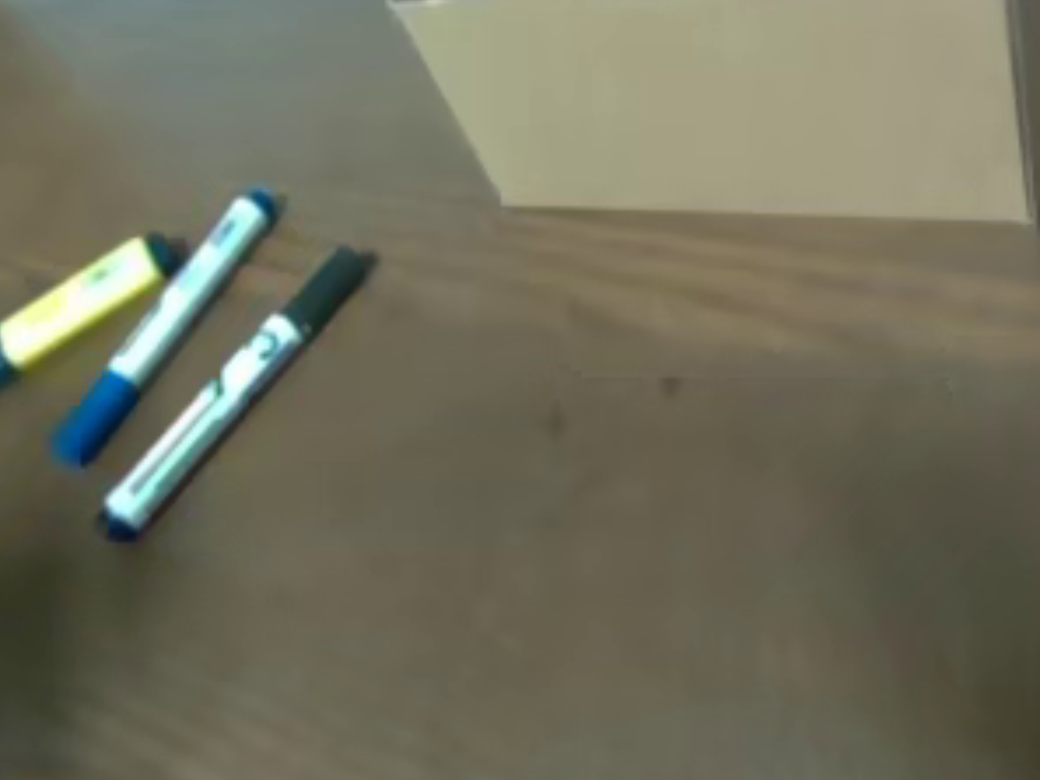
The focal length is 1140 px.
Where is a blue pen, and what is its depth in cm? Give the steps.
Location: (103, 403)
Edge pixels: (63, 461), (265, 193)
Span in pixels = sqrt((265 - 63)**2 + (461 - 193)**2) = 336 px
Real span ~ 13.7 cm
Depth = focal length * real span / span in pixels = 1140 * 13.7 / 336 = 46.5 cm
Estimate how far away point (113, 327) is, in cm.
49.0
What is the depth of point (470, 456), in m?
0.37
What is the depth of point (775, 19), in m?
0.31
